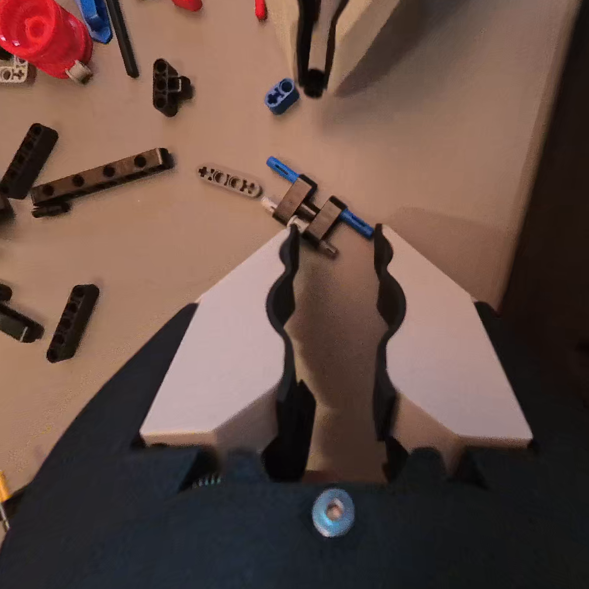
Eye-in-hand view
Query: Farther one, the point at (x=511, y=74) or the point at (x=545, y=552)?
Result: The point at (x=511, y=74)
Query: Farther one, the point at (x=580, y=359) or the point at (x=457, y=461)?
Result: The point at (x=580, y=359)
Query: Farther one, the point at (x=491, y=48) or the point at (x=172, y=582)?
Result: The point at (x=491, y=48)
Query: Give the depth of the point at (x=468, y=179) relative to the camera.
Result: 137 millimetres
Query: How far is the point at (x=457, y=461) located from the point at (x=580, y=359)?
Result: 90 millimetres
